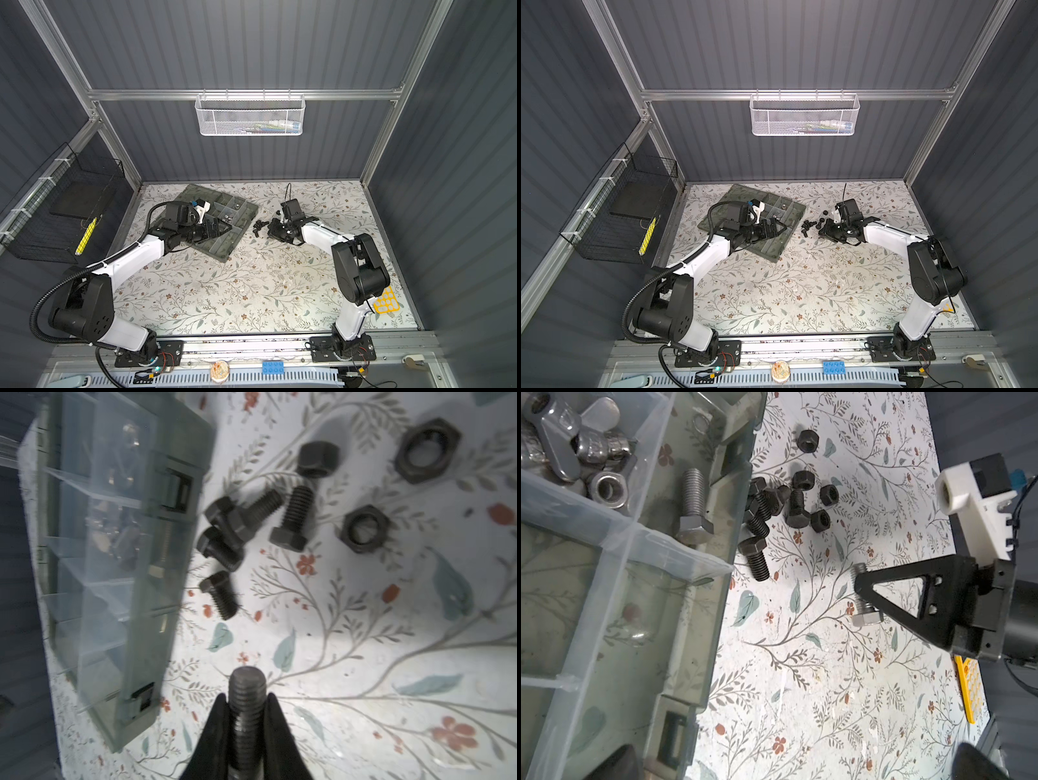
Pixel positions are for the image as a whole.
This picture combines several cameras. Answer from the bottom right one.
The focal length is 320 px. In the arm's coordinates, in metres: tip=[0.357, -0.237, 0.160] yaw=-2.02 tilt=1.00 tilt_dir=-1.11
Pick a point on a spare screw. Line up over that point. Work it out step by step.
Spare screw: at (693, 507)
Spot straight below the gripper: (628, 719)
Error right in the picture ≈ 0.018 m
Error up in the picture ≈ 0.130 m
Picture right, in the arm's axes = (cos(yaw), sin(yaw)) = (cos(-2.02), sin(-2.02)) = (-0.434, -0.901)
Picture up, in the arm's axes = (-sin(yaw), cos(yaw)) = (0.901, -0.434)
Move = error right · picture right + error up · picture up = 0.018 · (-0.434, -0.901) + 0.130 · (0.901, -0.434) = (0.109, -0.073) m
Target = tip + move = (0.357, -0.237) + (0.109, -0.073) = (0.466, -0.310) m
Distance to move = √(0.109² + (-0.073)²) = 0.131 m
Lined up before moving (within 0.02 m)? 0.131 ≥ 0.02, so no
